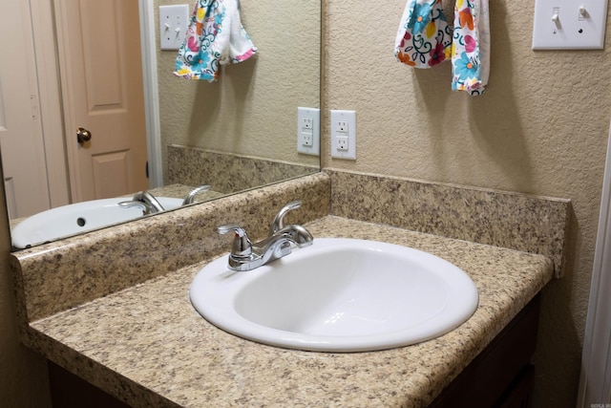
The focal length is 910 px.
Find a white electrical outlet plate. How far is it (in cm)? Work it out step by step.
Location: (344, 134)
Edge pixels: (343, 111), (344, 158)
Size in pixels = √((344 - 343)² + (158 - 111)²) = 47 px
Actual size ≈ 11.0 cm
Depth = focal length × actual size / size in pixels = 910 × 11.0 / 47 = 213.0 cm
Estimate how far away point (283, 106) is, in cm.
215.2
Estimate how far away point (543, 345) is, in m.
1.94
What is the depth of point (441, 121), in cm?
197.3
